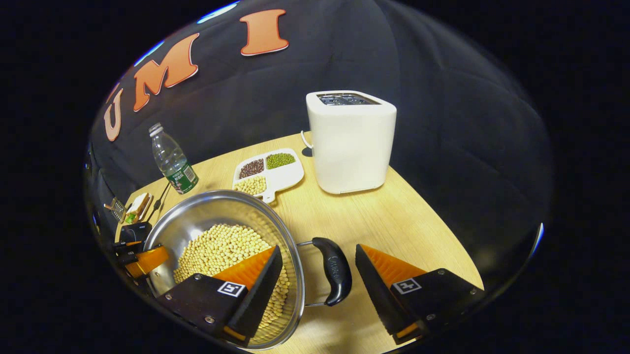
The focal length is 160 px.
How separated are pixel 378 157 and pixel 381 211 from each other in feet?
0.322

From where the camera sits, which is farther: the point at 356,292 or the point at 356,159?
the point at 356,159

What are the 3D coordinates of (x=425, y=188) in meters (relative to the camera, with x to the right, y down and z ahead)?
(0.532, 0.043, 0.635)

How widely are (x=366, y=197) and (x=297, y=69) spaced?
520 millimetres

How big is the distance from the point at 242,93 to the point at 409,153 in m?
0.752

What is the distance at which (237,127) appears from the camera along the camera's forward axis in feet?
1.624

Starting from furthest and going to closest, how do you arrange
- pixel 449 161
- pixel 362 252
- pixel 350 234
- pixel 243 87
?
pixel 449 161 → pixel 243 87 → pixel 350 234 → pixel 362 252

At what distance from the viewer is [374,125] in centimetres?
18.1

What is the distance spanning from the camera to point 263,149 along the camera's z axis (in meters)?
0.456

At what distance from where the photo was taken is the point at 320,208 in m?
0.256

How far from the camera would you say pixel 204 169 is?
41.4cm

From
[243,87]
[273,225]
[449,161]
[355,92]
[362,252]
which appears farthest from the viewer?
[449,161]

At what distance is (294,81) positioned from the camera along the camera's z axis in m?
0.445

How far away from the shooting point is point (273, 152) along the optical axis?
394 millimetres

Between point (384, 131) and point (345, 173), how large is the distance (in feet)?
0.300

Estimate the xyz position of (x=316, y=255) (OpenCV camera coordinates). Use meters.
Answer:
(0.001, 0.115, 0.190)

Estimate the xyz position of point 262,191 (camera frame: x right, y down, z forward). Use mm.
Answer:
(-98, 22, 280)

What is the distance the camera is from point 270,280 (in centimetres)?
9.6

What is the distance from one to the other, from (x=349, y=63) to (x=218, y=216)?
664 millimetres

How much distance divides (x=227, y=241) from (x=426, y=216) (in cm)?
32.7

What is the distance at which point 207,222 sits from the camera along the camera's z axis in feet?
0.741

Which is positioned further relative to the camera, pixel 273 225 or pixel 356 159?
pixel 356 159
